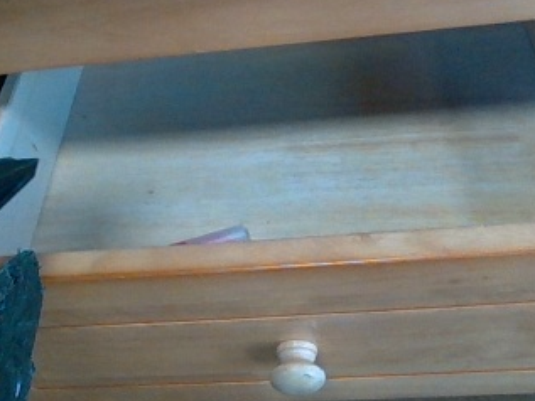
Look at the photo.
Moving the round knob over to the drawer @ <402, 171> requires a horizontal shift in the frame to the right.
Toward the round knob, the drawer @ <402, 171> must move in the image in this vertical direction: down.
